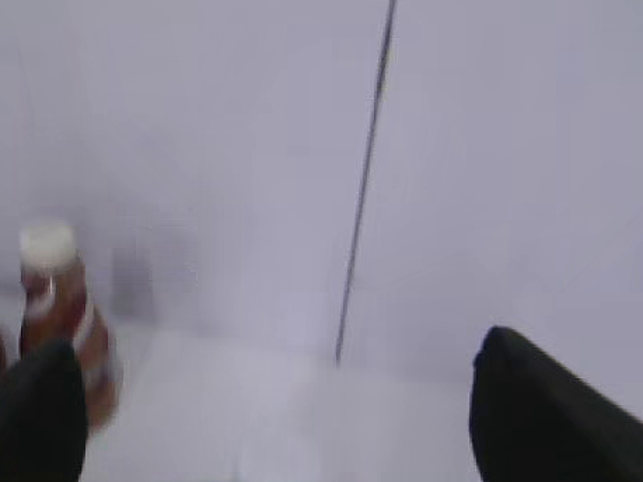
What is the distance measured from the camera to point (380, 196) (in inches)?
18.63

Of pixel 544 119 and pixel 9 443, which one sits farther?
pixel 544 119

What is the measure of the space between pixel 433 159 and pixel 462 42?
7.6 centimetres

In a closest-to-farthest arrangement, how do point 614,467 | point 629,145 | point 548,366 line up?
point 614,467 → point 548,366 → point 629,145

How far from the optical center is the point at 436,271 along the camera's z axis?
1.635ft

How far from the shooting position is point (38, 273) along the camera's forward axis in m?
0.419

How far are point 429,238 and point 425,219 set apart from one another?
0.016 meters

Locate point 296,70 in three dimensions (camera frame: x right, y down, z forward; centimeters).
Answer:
(-1.6, -10.8, 43.6)

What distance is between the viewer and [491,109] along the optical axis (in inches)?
16.84

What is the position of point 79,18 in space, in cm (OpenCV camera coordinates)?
(-15.9, -14.5, 44.6)

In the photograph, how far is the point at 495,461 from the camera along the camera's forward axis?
11.3 cm

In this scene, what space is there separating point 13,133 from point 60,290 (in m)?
0.151

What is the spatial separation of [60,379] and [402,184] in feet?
1.234

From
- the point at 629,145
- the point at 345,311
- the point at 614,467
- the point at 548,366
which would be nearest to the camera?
the point at 614,467

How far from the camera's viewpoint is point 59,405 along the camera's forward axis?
4.18 inches

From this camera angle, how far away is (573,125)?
42.4cm

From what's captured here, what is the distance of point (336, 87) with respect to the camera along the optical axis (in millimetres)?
437

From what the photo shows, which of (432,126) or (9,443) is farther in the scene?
(432,126)

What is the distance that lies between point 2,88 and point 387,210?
28.8 centimetres

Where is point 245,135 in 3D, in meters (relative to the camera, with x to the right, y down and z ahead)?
(-0.052, -0.072, 0.467)

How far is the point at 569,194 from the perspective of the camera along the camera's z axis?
0.448 meters

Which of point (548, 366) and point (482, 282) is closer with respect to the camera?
point (548, 366)
